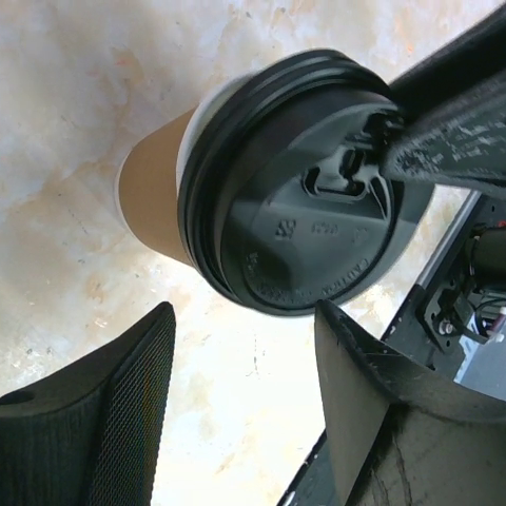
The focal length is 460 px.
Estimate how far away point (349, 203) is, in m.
0.143
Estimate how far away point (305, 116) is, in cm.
11.7
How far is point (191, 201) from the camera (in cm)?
13.0
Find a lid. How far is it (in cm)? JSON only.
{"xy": [297, 201], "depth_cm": 13.3}
